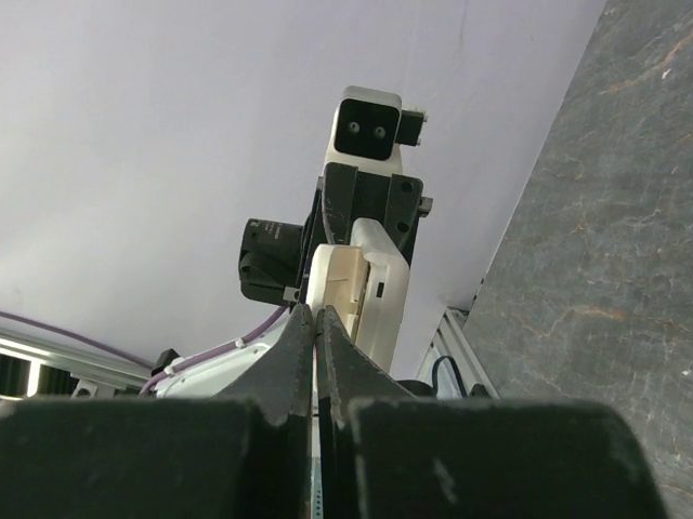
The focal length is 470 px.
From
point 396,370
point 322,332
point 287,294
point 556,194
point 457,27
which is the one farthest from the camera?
point 396,370

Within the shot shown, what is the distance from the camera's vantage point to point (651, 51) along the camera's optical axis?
48.7cm

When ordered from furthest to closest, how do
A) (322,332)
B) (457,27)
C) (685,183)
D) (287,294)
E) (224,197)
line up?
(224,197)
(457,27)
(685,183)
(287,294)
(322,332)

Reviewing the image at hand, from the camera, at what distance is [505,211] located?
2.520ft

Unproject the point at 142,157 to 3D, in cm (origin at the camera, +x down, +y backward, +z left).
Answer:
(-16.1, -72.0, 32.2)

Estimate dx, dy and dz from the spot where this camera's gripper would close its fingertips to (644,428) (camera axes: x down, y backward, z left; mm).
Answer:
(111, -213, -234)

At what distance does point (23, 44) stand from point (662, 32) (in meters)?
0.817

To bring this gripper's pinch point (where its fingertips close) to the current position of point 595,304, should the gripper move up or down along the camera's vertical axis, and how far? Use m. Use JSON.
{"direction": "down", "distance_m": 0.026}

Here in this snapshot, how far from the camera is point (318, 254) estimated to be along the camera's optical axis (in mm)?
146

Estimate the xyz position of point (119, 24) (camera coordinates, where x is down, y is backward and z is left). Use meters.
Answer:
(-0.342, -0.659, 0.329)

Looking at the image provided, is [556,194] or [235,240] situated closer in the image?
[556,194]

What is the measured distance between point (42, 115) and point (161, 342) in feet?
1.371

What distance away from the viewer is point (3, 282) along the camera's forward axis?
0.777m

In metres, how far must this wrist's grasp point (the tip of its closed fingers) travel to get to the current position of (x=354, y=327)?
0.014

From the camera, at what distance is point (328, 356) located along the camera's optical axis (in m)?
0.099

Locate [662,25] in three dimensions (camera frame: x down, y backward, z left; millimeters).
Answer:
(-235, -484, -316)

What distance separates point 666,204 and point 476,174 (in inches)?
14.05

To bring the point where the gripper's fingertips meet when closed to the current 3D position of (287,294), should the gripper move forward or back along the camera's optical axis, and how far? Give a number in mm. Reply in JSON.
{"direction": "forward", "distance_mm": 218}

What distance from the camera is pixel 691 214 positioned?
381mm

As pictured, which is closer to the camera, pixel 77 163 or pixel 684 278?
pixel 684 278

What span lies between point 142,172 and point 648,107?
670 millimetres

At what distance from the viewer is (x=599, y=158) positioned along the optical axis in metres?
0.522

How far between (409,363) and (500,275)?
0.273 metres

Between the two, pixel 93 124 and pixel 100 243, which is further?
pixel 100 243

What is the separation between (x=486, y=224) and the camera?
2.540ft

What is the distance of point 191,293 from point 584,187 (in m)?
0.610

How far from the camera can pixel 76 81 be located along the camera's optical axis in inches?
26.77
